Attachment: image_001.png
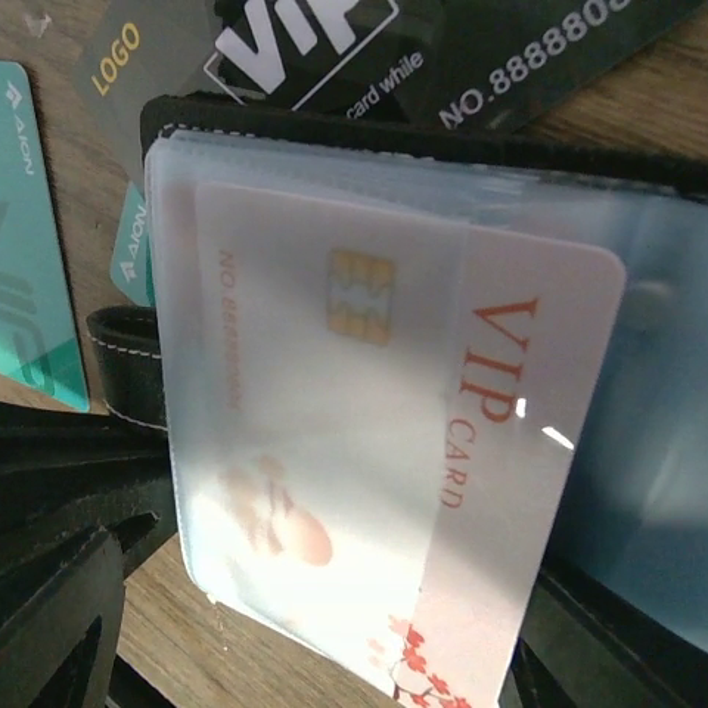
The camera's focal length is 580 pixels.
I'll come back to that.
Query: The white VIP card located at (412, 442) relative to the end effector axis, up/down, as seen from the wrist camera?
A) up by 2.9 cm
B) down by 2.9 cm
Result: A
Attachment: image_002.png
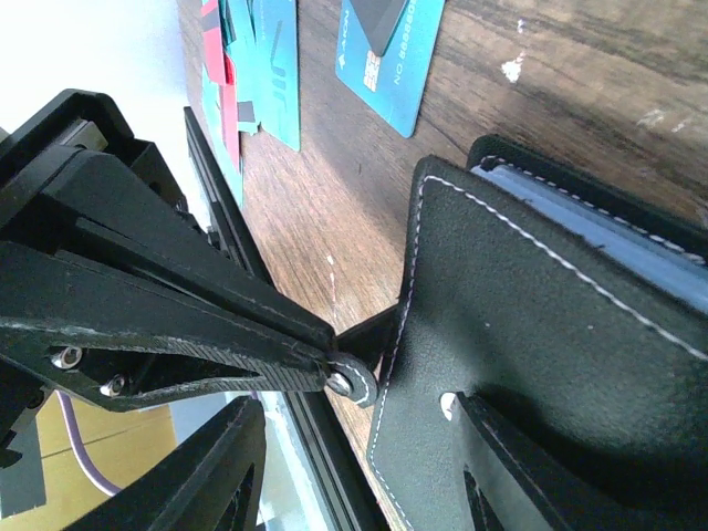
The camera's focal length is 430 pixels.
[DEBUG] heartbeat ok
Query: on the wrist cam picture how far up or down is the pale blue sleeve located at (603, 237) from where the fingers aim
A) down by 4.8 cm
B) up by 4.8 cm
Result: B
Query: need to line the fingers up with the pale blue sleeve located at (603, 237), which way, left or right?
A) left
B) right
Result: B
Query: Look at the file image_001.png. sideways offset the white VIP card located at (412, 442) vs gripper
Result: Right by 1.4 cm.
